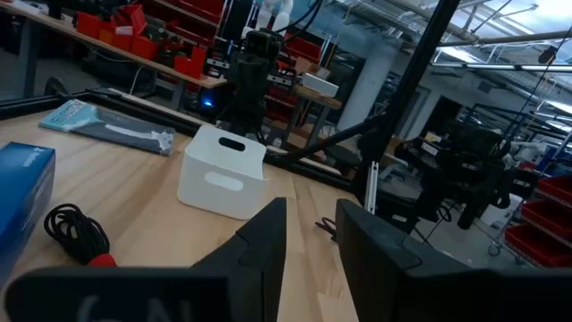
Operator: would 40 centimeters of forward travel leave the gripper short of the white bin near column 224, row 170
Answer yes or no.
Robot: No
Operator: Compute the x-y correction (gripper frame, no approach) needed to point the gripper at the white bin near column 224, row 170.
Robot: Left: 10.6 centimeters, then down: 10.1 centimeters
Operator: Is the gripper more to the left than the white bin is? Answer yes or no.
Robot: No
